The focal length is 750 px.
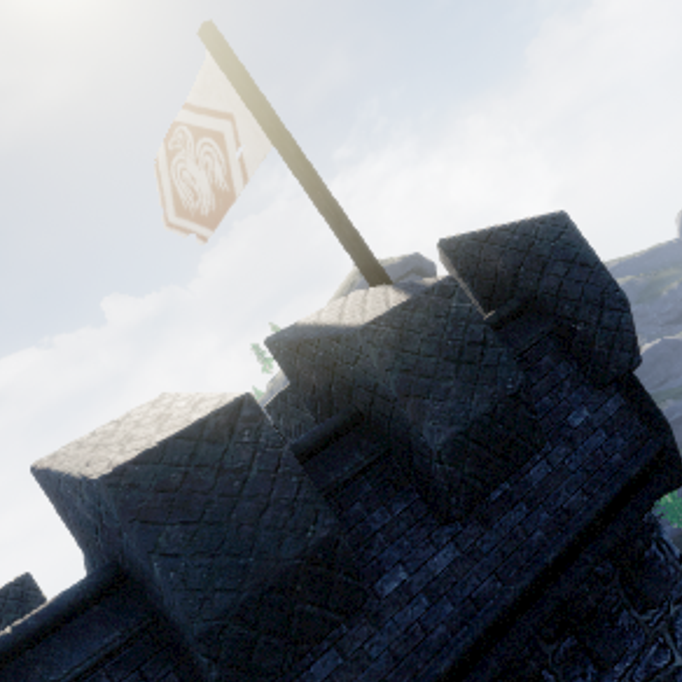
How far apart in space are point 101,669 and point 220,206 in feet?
22.9

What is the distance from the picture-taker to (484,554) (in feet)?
21.4

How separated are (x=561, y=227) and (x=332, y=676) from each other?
5199 mm

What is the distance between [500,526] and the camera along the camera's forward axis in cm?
674

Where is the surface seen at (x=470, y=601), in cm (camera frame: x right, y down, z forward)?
(108, 223, 623)

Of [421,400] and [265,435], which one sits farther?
[421,400]

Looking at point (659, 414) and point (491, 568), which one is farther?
point (659, 414)

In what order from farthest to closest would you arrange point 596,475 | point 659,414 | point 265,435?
point 659,414, point 596,475, point 265,435

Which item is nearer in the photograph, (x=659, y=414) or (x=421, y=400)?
(x=421, y=400)

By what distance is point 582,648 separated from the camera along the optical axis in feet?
23.6

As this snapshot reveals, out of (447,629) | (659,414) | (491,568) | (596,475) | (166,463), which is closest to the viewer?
(166,463)

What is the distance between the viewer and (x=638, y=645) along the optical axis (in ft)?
24.9

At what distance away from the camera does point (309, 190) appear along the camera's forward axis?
9.05m

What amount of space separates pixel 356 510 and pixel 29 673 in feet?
9.10

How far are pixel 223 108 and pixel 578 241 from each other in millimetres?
4601

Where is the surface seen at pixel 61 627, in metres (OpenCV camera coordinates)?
(-1.87, 1.91, 4.67)

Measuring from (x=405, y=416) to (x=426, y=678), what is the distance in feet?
6.80

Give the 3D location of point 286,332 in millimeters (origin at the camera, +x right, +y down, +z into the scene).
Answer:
(-544, -47, 7110)

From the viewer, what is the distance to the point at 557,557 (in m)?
6.84

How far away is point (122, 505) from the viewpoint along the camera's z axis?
4.63 m

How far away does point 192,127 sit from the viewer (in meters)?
10.1

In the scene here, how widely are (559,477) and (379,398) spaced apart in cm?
223

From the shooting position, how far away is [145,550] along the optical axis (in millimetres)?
4580
